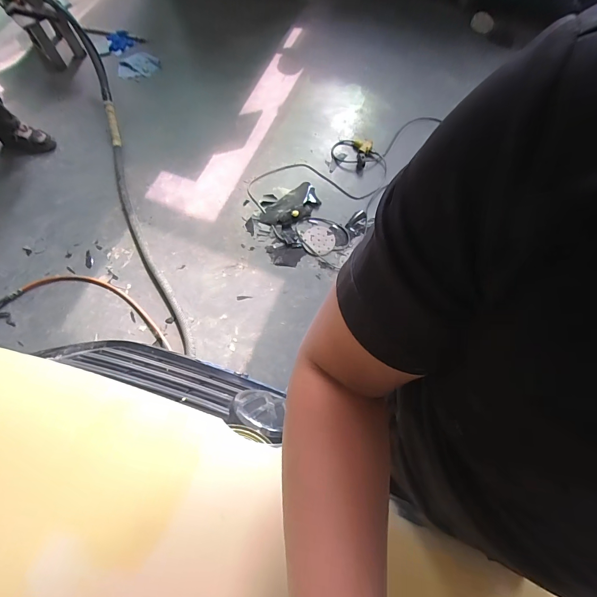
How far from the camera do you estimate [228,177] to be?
1.65 metres

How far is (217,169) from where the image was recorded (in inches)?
65.18

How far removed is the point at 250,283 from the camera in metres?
1.41

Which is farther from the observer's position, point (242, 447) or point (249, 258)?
point (249, 258)

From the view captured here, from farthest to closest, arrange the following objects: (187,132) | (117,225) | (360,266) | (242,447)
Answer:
(187,132), (117,225), (242,447), (360,266)

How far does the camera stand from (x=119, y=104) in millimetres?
1614

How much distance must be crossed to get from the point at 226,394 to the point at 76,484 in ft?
1.01

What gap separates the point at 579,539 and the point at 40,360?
631 mm

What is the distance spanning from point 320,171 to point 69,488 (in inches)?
58.35

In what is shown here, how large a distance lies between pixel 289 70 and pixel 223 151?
74.8 centimetres

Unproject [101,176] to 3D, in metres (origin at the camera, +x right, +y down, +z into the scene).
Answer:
(-0.928, -0.576, 1.539)

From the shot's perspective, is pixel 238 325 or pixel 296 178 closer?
pixel 238 325

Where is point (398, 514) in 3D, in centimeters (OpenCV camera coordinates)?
(12.8, 27.6, 44.4)

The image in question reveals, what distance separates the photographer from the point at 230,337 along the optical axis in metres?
1.35

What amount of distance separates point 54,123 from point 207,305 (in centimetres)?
131.6

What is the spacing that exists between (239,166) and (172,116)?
0.39 m

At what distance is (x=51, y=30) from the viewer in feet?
6.07

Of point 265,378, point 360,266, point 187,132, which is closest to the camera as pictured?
point 360,266

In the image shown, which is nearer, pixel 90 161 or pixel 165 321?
pixel 165 321

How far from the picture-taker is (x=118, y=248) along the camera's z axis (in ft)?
4.74

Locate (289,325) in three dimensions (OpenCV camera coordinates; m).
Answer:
(-0.038, 0.109, 1.367)

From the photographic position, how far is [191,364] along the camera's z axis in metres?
0.79

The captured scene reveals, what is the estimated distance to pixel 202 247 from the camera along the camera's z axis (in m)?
1.47
